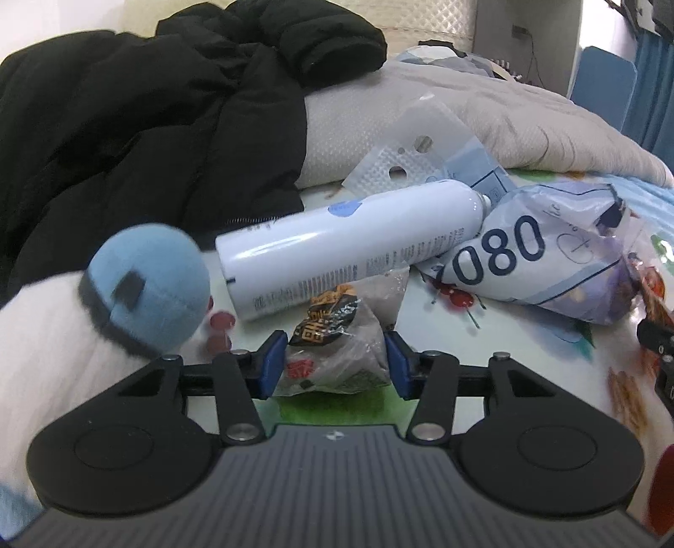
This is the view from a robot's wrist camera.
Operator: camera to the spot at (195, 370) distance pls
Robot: 3.5 in
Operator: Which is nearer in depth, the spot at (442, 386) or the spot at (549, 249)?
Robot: the spot at (442, 386)
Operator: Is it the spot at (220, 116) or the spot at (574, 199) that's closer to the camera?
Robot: the spot at (574, 199)
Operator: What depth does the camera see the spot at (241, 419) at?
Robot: 2.5 in
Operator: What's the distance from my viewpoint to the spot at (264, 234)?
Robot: 7.4 in
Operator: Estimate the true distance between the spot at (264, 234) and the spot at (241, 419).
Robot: 5.4 in
